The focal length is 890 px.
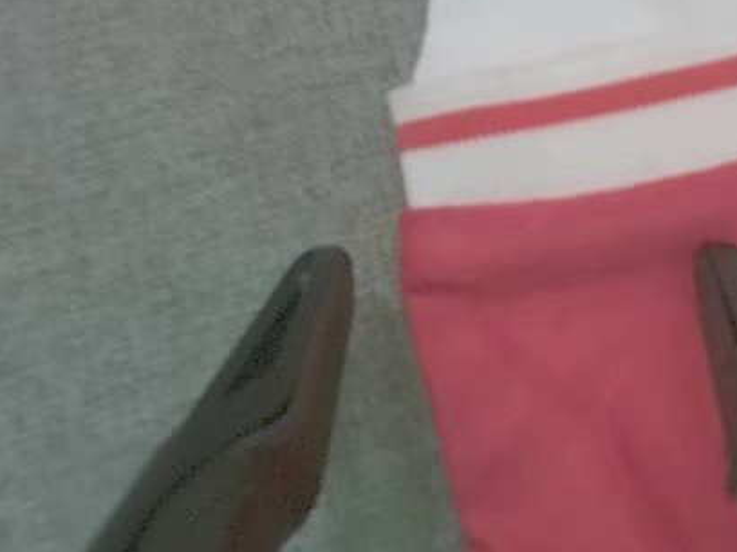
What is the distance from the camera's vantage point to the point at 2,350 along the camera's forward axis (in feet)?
0.410

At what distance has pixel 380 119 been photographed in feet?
0.409

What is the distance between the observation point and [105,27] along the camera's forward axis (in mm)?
133

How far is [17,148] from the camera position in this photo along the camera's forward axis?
0.428ft

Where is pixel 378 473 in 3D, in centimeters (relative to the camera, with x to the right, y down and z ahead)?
(0.2, 2.5, 11.7)

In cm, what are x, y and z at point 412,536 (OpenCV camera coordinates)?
(0.6, 3.3, 11.5)

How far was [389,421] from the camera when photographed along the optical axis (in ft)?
0.388

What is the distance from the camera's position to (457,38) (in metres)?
0.123

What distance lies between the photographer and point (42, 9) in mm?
135

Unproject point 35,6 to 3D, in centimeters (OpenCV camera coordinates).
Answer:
(-4.8, -4.0, 13.5)

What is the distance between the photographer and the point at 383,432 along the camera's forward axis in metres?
0.118

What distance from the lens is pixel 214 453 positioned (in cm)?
8.1
